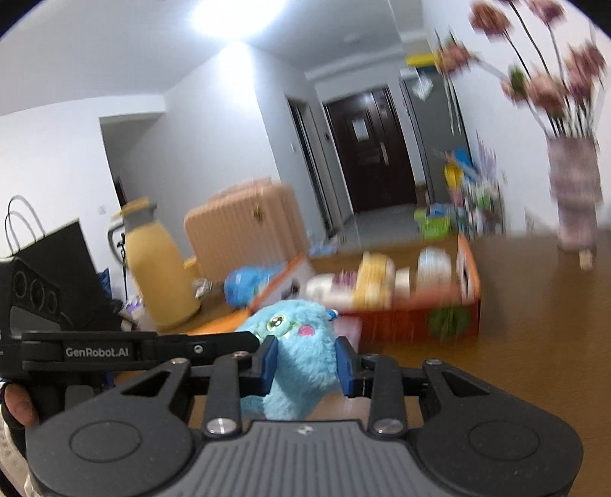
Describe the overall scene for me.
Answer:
A gripper is in the foreground, with a light blue rounded item between its fingers, over a brown wooden surface. Behind it are an open box of assorted items, a peach-colored case and a yellow pitcher-like container, with pink flowers in a tall vase on the right. The room has white walls, and there's a dark door at the back.
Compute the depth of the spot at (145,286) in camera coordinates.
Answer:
0.6 m
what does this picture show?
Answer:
A black gripper with a light blue rounded item between its fingers, in front of a cluttered brown table in a white-walled room.
